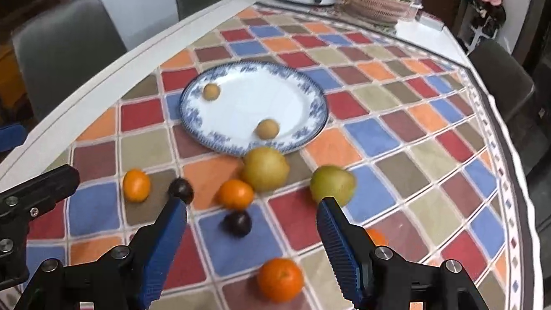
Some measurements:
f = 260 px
Q: Split the photo with one vertical cut so the green fruit at pixel (330, 181) and the dark little fruit at pixel (237, 223) land in different parts: is the green fruit at pixel (330, 181) in the right or left part?
A: right
Q: If the robot grabbed the green fruit at pixel (330, 181) when it meant to grab the dark little fruit at pixel (237, 223), did it err to the left or right?
A: right
